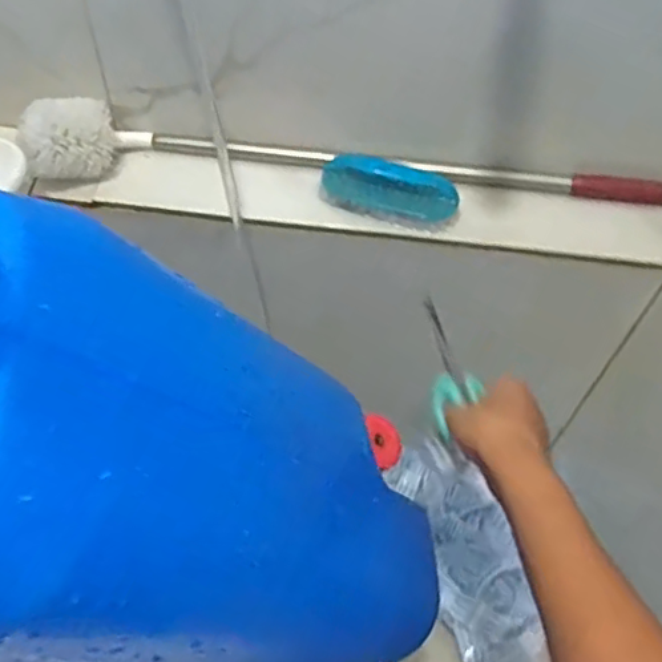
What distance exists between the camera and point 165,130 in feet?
2.348

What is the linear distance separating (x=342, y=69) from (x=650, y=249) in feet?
1.051

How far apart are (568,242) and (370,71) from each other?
0.237 metres

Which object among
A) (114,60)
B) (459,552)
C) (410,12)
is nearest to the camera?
(410,12)

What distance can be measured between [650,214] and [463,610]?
1.593ft

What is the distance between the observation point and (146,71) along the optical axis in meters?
0.662

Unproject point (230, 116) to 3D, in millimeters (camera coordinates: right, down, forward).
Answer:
(-90, -193, 671)

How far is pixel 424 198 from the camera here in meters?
0.672

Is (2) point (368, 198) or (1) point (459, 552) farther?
(1) point (459, 552)

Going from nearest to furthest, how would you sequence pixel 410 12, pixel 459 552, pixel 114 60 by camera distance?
pixel 410 12, pixel 114 60, pixel 459 552

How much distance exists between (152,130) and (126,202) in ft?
0.238

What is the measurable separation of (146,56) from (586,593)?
0.544 meters

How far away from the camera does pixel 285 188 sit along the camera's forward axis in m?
0.690

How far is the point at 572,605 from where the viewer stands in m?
0.373

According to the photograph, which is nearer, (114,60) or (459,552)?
(114,60)

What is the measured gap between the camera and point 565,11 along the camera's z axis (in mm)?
571

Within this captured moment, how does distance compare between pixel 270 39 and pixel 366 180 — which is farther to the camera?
pixel 366 180

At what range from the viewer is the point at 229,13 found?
60.8cm

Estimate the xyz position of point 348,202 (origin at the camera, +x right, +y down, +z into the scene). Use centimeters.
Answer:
(1.6, -11.7, 68.0)

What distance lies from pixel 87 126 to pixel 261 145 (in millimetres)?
154

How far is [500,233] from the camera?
2.241 ft

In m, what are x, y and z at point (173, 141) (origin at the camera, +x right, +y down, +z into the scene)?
(-0.152, -0.184, 0.725)

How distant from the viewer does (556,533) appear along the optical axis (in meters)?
0.401
